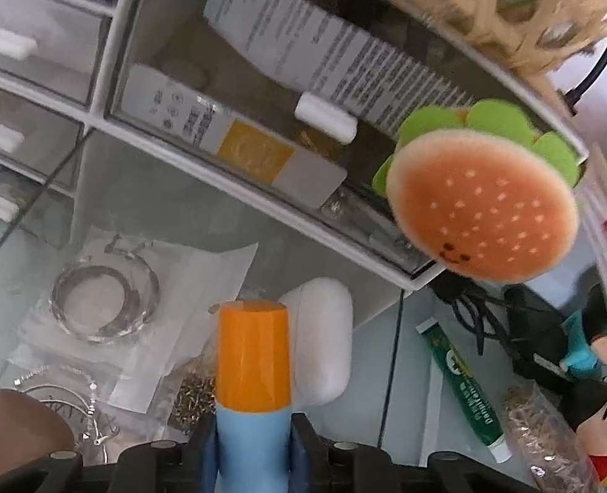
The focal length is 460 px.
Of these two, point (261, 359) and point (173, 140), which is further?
point (173, 140)

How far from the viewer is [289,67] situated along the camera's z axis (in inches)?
5.41

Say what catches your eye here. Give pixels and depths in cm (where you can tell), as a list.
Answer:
- white case (322, 344): 18.8 cm
- orange cap (253, 392): 11.4 cm
- bagged ring (105, 301)
- organizer (114, 99): 15.2 cm

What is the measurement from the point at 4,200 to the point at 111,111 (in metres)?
0.091

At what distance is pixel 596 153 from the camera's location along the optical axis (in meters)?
0.257

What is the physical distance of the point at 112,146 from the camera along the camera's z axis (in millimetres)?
167

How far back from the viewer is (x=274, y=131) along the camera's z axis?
15.4 centimetres

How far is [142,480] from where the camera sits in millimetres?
72

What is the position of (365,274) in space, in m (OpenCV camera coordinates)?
(0.026, 0.012, 0.196)

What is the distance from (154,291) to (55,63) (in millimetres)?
107

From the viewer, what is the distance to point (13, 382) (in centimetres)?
17.3

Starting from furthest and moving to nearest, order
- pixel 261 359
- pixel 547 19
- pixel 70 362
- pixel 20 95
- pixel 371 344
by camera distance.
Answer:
1. pixel 371 344
2. pixel 70 362
3. pixel 20 95
4. pixel 261 359
5. pixel 547 19

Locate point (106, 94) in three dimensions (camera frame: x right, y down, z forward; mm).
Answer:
(-69, -57, 150)

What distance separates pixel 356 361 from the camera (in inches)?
10.81

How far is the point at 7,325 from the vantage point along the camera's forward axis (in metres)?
0.186

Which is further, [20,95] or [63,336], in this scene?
[63,336]

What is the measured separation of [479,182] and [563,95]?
5.00 inches

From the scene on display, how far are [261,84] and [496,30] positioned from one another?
0.254 feet
